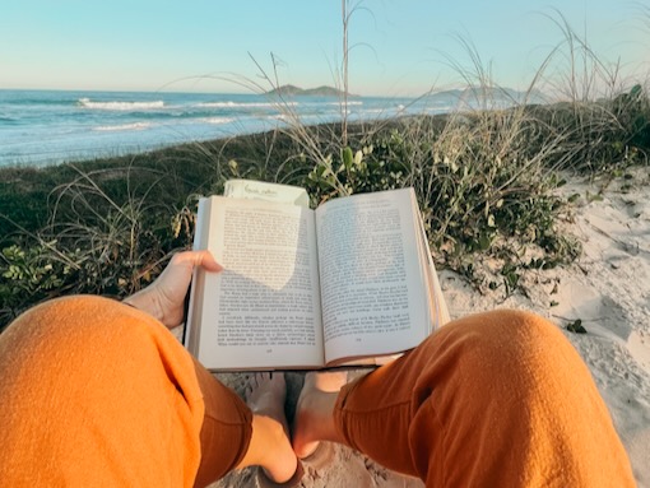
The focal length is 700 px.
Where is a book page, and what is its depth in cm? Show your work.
Location: (371, 275)
Edge pixels: (368, 194), (374, 354)
Span in pixels = sqrt((374 - 368)^2 + (354 - 194)^2) = 160 px
True span ≈ 17.8 cm
Depth = focal length * true span / span in pixels = 700 * 17.8 / 160 = 77.9 cm
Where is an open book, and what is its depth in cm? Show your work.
Location: (312, 282)
Edge pixels: (190, 297), (432, 269)
Span in pixels = sqrt((432 - 190)^2 + (297 - 269)^2) = 244 px
True span ≈ 27.0 cm
Depth = focal length * true span / span in pixels = 700 * 27.0 / 244 = 77.5 cm
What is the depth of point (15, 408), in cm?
51.5
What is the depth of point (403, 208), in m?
0.819
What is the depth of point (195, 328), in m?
0.740
